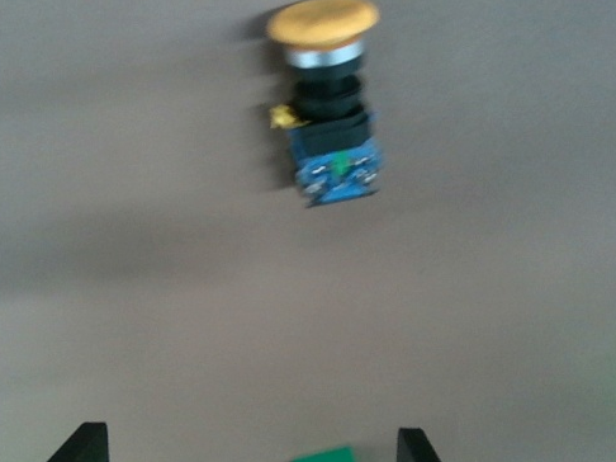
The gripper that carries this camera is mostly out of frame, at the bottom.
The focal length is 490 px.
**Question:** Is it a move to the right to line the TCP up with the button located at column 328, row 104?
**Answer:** yep

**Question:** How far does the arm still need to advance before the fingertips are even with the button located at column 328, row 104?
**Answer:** ~39 mm

